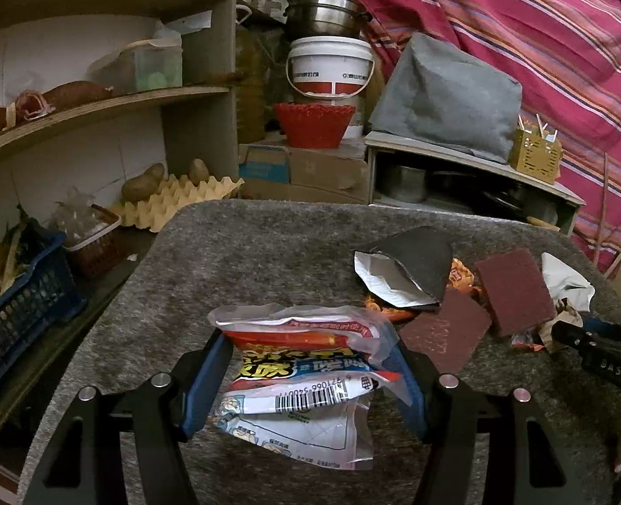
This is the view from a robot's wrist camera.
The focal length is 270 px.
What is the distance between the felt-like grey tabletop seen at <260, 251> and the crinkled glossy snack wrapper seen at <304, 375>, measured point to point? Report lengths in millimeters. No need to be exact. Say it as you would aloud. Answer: two hundred twenty millimetres
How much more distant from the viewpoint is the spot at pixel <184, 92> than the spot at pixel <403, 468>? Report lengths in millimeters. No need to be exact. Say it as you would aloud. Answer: three hundred thirty-one millimetres
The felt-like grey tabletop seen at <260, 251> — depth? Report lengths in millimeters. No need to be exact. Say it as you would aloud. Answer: two hundred ninety-six millimetres
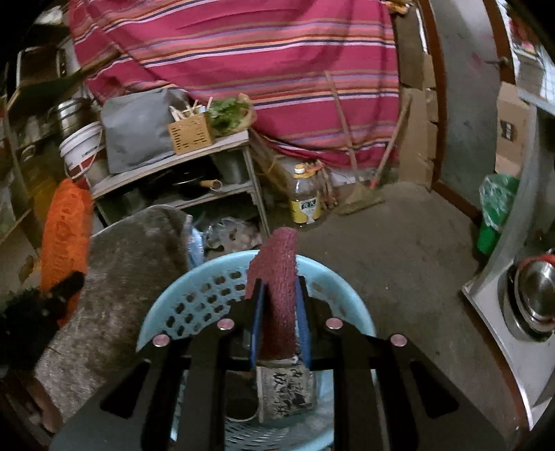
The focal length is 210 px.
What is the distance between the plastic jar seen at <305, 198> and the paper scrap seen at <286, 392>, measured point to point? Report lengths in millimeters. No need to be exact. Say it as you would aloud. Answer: eight hundred ninety-eight millimetres
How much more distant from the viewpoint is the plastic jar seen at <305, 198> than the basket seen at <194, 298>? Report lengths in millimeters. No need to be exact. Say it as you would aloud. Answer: seven hundred eighty-five millimetres
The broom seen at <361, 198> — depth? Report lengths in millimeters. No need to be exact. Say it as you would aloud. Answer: one thousand one hundred ninety-one millimetres
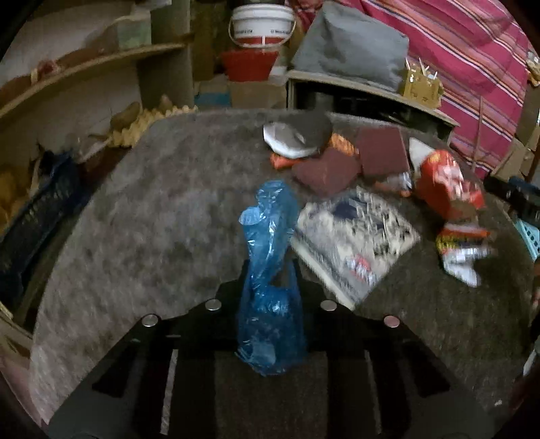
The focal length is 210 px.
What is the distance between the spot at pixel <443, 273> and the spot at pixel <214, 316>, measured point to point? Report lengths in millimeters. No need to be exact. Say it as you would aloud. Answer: two hundred six millimetres
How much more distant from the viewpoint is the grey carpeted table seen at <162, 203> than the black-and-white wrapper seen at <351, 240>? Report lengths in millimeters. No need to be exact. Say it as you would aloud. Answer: forty-six millimetres
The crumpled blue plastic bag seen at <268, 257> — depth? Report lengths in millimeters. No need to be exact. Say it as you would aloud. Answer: one hundred eight millimetres
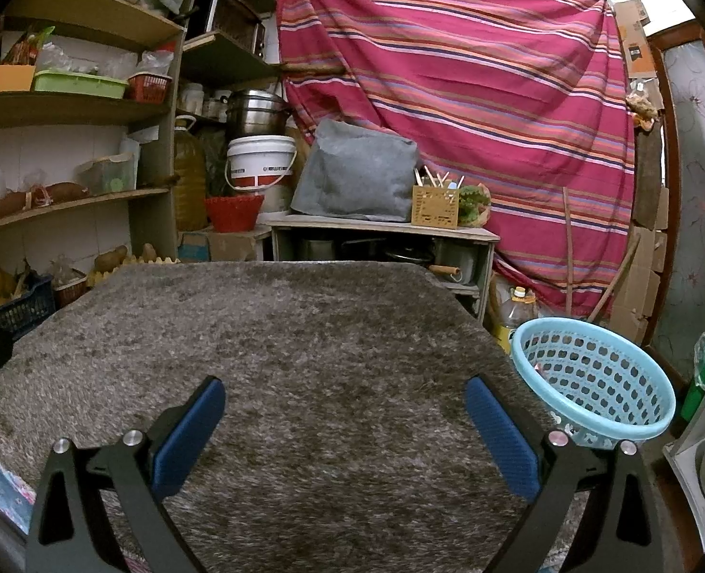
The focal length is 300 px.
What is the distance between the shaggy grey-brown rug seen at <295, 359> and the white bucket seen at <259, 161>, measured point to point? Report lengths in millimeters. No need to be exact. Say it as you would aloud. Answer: one thousand seventeen millimetres
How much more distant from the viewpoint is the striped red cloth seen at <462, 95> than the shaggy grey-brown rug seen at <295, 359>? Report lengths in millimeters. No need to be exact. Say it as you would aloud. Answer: seven hundred forty-four millimetres
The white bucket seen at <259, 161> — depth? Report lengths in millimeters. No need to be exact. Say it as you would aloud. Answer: one thousand seventy-two millimetres
